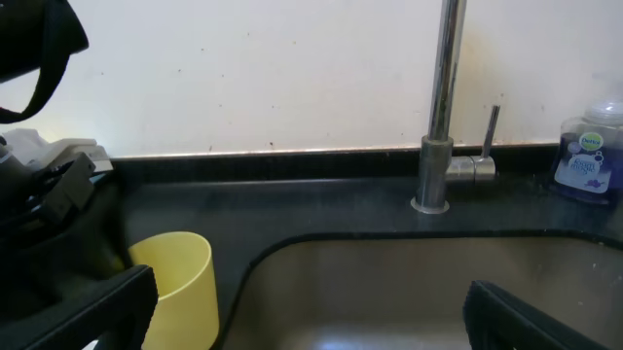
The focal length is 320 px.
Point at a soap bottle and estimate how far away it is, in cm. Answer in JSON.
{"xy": [587, 168], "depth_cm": 40.6}
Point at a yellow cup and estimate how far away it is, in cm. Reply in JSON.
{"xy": [176, 252], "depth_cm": 26.3}
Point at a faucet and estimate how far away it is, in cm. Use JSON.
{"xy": [444, 168], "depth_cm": 39.0}
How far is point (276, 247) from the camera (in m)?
0.371
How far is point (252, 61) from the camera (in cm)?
44.7
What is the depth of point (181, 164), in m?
0.507
